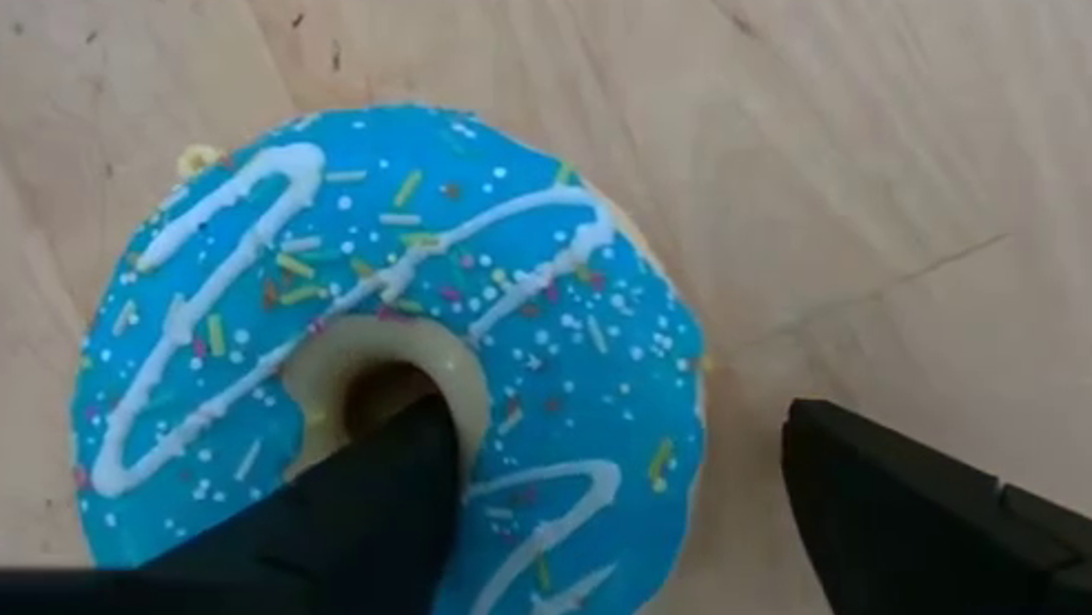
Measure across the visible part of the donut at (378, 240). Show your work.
Actual span ≈ 7.5 cm
Edge pixels: (115, 273), (689, 497)
Span in the image = √((689 − 115)² + (497 − 273)²) = 616 px
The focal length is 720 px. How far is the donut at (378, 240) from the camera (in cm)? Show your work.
Depth = focal length × actual span ÷ span in the image = 720 × 7.5 ÷ 616 = 8.8 cm
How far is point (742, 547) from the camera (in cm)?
11.3
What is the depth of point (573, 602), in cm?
8.8
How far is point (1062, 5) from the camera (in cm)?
11.0
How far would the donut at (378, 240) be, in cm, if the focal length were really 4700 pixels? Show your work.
Depth = focal length × actual span ÷ span in the image = 4700 × 7.5 ÷ 616 = 57.2 cm
